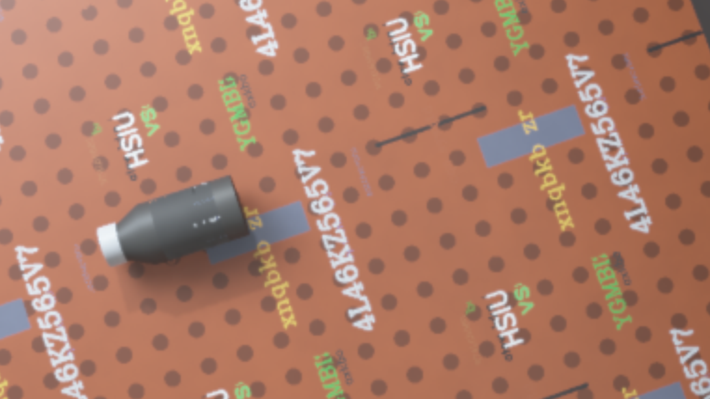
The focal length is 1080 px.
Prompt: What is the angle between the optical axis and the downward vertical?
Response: 6 degrees

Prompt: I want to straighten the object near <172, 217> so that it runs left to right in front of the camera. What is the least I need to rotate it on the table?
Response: 18 degrees

